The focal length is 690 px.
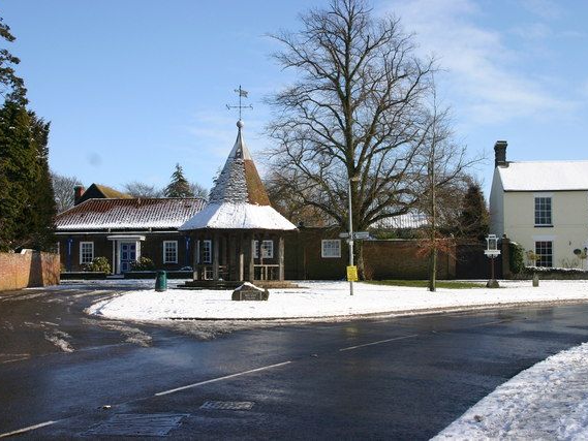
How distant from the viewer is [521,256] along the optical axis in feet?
148

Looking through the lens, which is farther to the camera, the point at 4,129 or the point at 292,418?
the point at 4,129

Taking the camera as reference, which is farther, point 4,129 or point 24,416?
point 4,129

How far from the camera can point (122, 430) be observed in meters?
7.19

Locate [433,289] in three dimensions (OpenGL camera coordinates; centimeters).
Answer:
(679, -337, -3336)

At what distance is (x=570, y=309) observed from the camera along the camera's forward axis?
24747 mm

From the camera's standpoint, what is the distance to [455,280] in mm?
45506

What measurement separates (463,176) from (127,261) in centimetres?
2558

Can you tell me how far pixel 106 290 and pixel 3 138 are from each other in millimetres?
10888

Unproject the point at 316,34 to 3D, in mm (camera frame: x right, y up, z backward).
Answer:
(1340, 10945, -40394)

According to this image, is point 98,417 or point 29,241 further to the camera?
point 29,241

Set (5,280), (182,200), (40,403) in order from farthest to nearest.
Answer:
(182,200)
(5,280)
(40,403)

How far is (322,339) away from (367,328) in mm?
2716

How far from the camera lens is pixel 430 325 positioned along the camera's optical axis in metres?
18.6

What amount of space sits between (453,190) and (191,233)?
49.5 feet

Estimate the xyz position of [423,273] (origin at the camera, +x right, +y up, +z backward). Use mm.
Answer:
(8719, -3557, -46248)

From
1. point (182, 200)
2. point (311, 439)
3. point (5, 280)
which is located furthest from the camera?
point (182, 200)

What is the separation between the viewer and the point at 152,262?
48.9m

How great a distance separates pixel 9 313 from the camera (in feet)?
70.7

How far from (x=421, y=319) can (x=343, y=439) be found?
559 inches

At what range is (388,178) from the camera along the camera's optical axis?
128 feet

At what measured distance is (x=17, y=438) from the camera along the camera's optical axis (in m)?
6.86

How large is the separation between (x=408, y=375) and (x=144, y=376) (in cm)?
405
